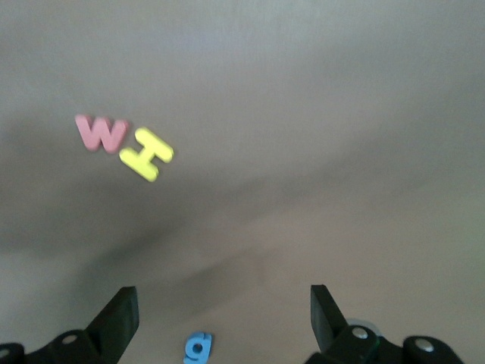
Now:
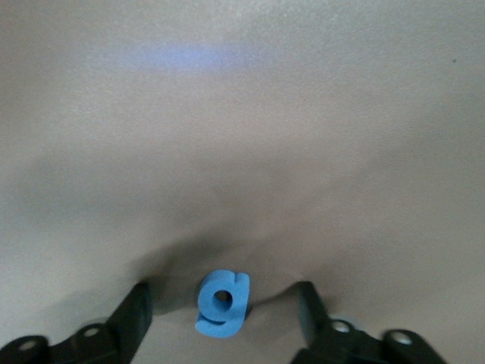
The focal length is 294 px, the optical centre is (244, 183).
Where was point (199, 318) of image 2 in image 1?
[185, 356]
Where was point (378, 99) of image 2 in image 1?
[267, 259]
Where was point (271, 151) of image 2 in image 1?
[220, 279]
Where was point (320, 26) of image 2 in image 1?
[241, 233]
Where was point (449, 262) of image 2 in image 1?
[307, 326]
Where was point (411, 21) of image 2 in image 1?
[278, 231]
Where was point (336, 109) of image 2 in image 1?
[249, 262]
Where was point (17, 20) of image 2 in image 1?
[112, 230]
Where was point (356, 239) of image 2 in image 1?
[261, 316]
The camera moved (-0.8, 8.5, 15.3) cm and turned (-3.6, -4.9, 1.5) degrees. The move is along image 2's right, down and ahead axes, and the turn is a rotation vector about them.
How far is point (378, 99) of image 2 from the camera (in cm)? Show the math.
Match in image 1: (267, 259)
Lens distortion: small
Without the rotation = (267, 259) rotated by (3.6, 4.9, -1.5) degrees = (294, 239)
Shift in y = 239 - 99 = 140 px
Pixels from centre = 239 - 183 = 56 px
Depth = (focal length · move down - pixels from centre · move ahead) / shift = (294 · 8.5 - 56 · 15.3) / 140 = (2499 - 856.8) / 140 = 1642.2 / 140 = 11.7 cm
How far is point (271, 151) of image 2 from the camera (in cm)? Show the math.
Match in image 1: (220, 279)
Lens distortion: small
Without the rotation = (220, 279) rotated by (3.6, 4.9, -1.5) degrees = (248, 259)
Shift in y = 259 - 151 = 108 px
Pixels from centre = 259 - 183 = 76 px
Depth = (focal length · move down - pixels from centre · move ahead) / shift = (294 · 8.5 - 76 · 15.3) / 108 = (2499 - 1162.8) / 108 = 1336.2 / 108 = 12.4 cm
